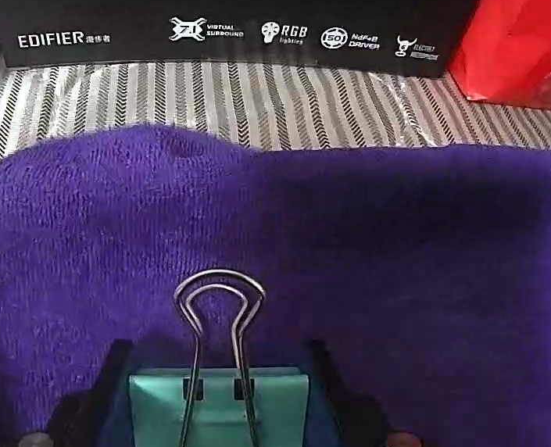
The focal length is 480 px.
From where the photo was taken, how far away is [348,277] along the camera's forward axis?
0.481 feet

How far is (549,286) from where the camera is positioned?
0.540 feet

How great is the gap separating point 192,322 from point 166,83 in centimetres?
10.9

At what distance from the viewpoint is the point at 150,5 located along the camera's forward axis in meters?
0.170

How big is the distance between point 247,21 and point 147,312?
12.5cm

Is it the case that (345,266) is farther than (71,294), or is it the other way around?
(345,266)

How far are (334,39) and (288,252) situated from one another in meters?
0.110

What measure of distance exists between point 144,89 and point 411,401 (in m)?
0.153

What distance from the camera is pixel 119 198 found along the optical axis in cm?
11.7

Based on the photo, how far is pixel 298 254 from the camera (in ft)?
0.459

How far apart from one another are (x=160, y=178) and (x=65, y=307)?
4.3 cm

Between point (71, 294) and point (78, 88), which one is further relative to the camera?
point (78, 88)

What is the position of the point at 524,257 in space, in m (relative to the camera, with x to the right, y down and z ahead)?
(0.096, 0.013, 0.167)

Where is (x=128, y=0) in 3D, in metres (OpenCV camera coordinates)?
(-0.055, -0.087, 0.166)

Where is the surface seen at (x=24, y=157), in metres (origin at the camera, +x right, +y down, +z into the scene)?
(-0.068, -0.018, 0.118)

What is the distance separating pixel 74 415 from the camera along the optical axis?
0.080m

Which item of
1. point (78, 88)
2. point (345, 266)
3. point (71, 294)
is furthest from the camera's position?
point (78, 88)

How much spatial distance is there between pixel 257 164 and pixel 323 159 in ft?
0.063

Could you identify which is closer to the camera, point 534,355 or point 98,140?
point 98,140

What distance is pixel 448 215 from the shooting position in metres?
0.151

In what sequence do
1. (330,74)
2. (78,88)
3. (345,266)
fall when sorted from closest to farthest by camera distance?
(345,266), (78,88), (330,74)

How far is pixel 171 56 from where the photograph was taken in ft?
0.634

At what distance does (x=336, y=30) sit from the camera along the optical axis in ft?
0.640
